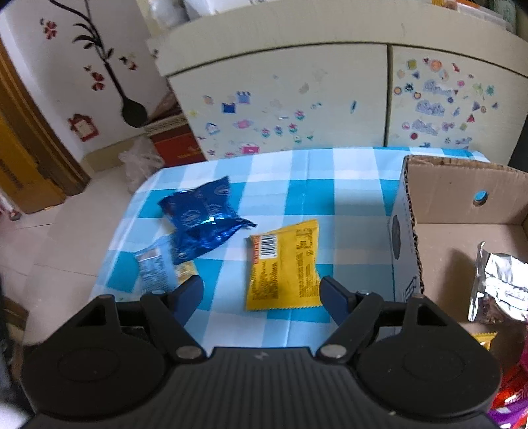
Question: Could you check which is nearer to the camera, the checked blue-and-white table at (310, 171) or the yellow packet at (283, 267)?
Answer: yellow packet

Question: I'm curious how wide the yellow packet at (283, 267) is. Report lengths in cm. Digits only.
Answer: 5.8

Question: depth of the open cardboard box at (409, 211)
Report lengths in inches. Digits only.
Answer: 5.9

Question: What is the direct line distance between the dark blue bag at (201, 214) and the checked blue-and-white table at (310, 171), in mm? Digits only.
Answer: 143

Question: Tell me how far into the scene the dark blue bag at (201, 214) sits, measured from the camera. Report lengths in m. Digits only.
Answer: 0.231

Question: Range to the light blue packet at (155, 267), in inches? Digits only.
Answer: 9.3

